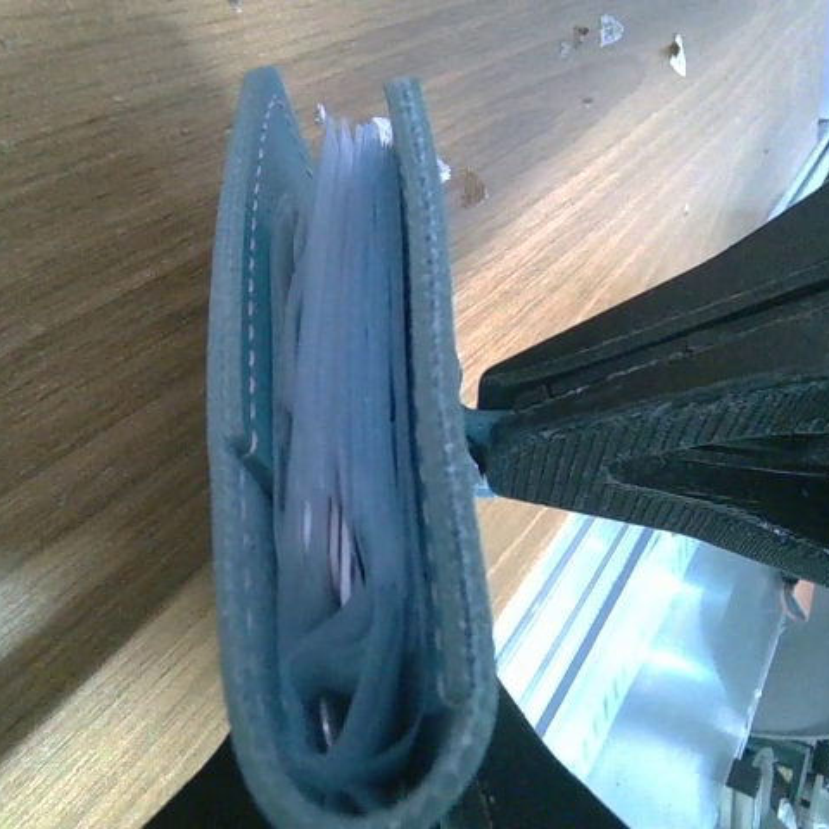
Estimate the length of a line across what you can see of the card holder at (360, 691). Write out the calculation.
Actual size ≈ 2.3 cm
Opposite edges: (209, 459), (465, 436)
Apparent size = sqrt((465 - 209)^2 + (459 - 436)^2) = 257 px
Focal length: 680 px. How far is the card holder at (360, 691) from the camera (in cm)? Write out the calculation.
Distance = focal length * actual size / apparent size = 680 * 2.3 / 257 = 6.1 cm
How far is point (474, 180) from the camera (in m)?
0.156
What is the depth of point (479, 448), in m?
0.092
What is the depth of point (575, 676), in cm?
26.1
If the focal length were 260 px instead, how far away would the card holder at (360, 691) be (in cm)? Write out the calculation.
Distance = focal length * actual size / apparent size = 260 * 2.3 / 257 = 2.3 cm
